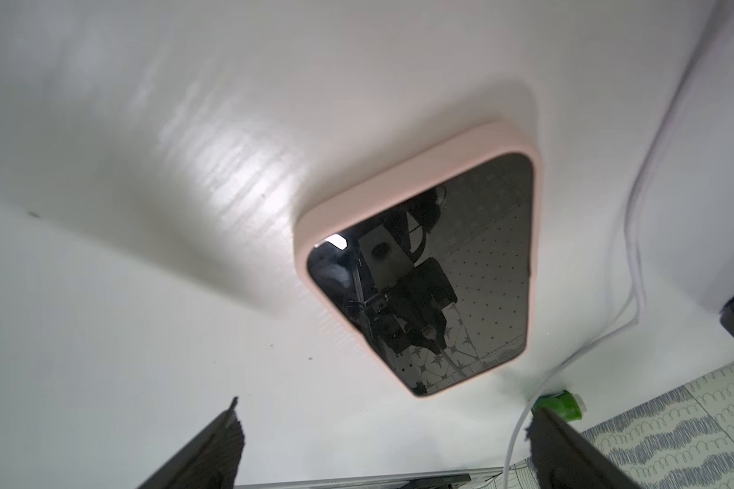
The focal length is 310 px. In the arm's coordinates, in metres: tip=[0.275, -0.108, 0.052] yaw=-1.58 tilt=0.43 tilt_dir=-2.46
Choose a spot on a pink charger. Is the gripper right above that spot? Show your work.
Pink charger: pixel (414, 251)
Going straight down, the gripper lands at: (362, 327)
Gap right in the picture: about 0.019 m
Gap up in the picture: about 0.034 m
Picture right, in the arm's axes = (cos(yaw), sin(yaw)) = (cos(-1.58), sin(-1.58)) = (-0.009, -1.000)
Picture up, in the arm's axes = (-sin(yaw), cos(yaw)) = (1.000, -0.009)
Move = gap right * picture right + gap up * picture up = 0.019 * (-0.009, -1.000) + 0.034 * (1.000, -0.009) = (0.034, -0.019) m
Target = tip + move = (0.275, -0.108) + (0.034, -0.019) = (0.309, -0.127) m
Length of the move = sqrt(0.034^2 + (-0.019)^2) = 0.039 m
Lined up (within 0.02 m)? 0.039 >= 0.02, so no
